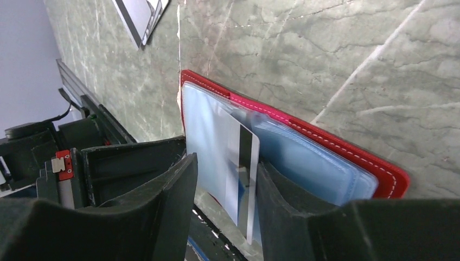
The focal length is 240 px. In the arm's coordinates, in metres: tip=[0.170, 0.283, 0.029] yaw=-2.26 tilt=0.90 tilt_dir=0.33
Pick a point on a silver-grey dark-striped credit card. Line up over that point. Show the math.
Silver-grey dark-striped credit card: at (244, 180)
Where the gripper would land: (234, 154)
Gap right in the picture ≈ 0.011 m
Gap up in the picture ≈ -0.013 m
Picture right, in the arm's axes = (cos(yaw), sin(yaw)) = (cos(-2.26), sin(-2.26)) = (-0.636, -0.772)
Picture up, in the arm's axes = (-sin(yaw), cos(yaw)) = (0.772, -0.636)
Move = gap right × picture right + gap up × picture up = 0.011 × (-0.636, -0.772) + (-0.013) × (0.772, -0.636) = (-0.017, 0.000) m
New position = tip + move = (0.170, 0.283) + (-0.017, 0.000) = (0.153, 0.283) m
Distance to move = √((-0.017)² + 0.000²) = 0.017 m
Lined up before moving (within 0.02 m)? 0.017 < 0.02, so yes
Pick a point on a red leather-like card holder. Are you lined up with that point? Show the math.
Red leather-like card holder: at (347, 155)
Where the gripper would land: (234, 154)
Gap right in the picture ≈ 0.064 m
Gap up in the picture ≈ 0.024 m
Picture right, in the arm's axes = (cos(yaw), sin(yaw)) = (cos(-2.26), sin(-2.26)) = (-0.636, -0.772)
Picture up, in the arm's axes = (-sin(yaw), cos(yaw)) = (0.772, -0.636)
Move = gap right × picture right + gap up × picture up = 0.064 × (-0.636, -0.772) + 0.024 × (0.772, -0.636) = (-0.022, -0.065) m
New position = tip + move = (0.170, 0.283) + (-0.022, -0.065) = (0.148, 0.218) m
Distance to move = √((-0.022)² + (-0.065)²) = 0.069 m
Lined up (within 0.02 m)? 0.069 ≥ 0.02, so no
